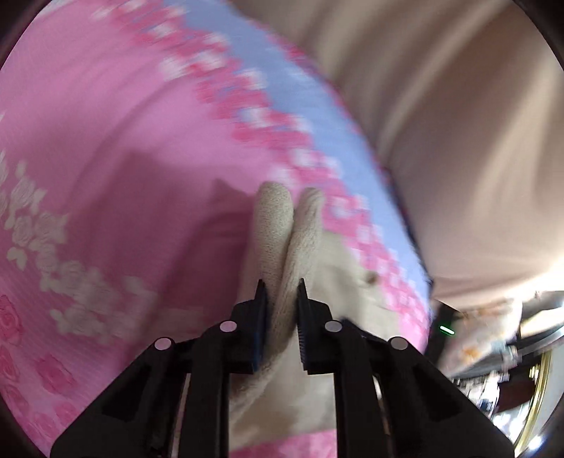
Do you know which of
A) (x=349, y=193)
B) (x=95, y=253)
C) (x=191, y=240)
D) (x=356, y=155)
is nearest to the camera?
(x=95, y=253)

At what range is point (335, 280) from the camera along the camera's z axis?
26.6 centimetres

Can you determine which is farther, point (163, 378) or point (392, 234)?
point (392, 234)

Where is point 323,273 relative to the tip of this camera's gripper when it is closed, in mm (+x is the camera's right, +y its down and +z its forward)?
(51, 18, 121)

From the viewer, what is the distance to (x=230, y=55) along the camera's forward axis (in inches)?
8.76

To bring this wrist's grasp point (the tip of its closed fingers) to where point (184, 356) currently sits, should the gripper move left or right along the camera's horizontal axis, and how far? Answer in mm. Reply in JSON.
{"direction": "left", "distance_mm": 35}

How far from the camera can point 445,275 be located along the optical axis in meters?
0.645

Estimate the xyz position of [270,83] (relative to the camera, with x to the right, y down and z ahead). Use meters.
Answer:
(-0.015, -0.218, 0.271)

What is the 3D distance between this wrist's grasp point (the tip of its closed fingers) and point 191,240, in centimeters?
7.7

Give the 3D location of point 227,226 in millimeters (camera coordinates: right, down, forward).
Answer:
(-45, -2, 178)

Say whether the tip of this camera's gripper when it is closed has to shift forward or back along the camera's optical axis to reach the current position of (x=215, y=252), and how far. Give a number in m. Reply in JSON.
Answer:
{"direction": "forward", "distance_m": 0.035}

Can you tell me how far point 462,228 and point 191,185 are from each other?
0.661 meters

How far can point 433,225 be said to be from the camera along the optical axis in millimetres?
534

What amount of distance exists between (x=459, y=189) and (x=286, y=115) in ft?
1.476

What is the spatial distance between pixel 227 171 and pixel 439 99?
457mm

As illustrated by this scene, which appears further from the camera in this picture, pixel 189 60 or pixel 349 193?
pixel 349 193

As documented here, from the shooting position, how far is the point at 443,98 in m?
0.294

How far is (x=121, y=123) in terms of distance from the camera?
123 mm

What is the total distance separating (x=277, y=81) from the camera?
28.7 cm

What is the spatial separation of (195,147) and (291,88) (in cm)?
23.4

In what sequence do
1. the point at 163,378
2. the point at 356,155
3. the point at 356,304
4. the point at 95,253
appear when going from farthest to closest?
the point at 356,155
the point at 356,304
the point at 95,253
the point at 163,378

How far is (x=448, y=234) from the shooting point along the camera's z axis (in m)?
0.509

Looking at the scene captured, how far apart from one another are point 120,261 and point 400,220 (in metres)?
0.679

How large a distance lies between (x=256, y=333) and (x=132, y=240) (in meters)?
0.110

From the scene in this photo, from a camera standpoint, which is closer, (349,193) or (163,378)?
(163,378)

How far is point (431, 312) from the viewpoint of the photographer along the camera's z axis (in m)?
0.772

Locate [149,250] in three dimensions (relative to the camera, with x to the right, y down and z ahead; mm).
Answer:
(-92, 15, 132)
